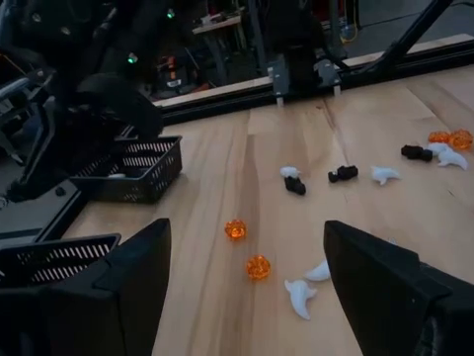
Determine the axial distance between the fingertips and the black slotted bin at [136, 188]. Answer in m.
Approximately 0.300 m.
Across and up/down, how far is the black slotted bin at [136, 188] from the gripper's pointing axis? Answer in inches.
Left by 5.6 in, down by 3.9 in.
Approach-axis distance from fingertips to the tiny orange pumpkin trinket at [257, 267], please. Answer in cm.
Approximately 15.9 cm.
